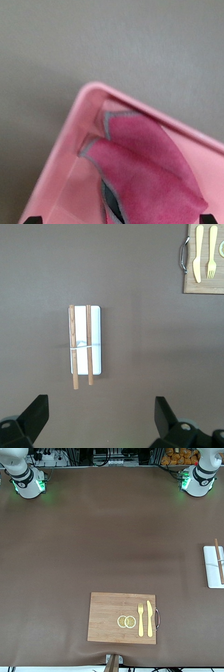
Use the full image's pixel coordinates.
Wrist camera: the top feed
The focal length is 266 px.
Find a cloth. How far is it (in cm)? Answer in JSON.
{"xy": [149, 184], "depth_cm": 28.4}
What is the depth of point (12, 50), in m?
0.297
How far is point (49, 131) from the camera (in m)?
0.308
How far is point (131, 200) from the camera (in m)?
0.281
